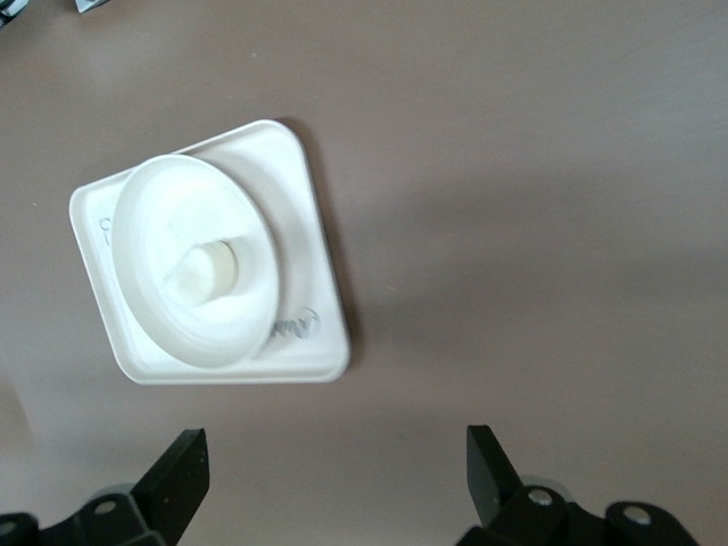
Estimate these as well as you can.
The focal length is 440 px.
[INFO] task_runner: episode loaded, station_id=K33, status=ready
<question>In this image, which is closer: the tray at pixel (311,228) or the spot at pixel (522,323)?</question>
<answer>The spot at pixel (522,323).</answer>
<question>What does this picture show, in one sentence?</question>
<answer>It shows a white tray holding a round white item on a smooth brownish-grey surface, with your black gripper fingers at the bottom of the view.</answer>
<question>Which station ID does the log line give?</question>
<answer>K33</answer>
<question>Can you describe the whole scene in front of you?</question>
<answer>A white tray with rounded corners lies on a plain brownish-grey surface, with a round white piece and a short white knob-like shape on top of it. Your two black gripper fingers reach in from the bottom of the view, and part of another object shows at the top left edge.</answer>
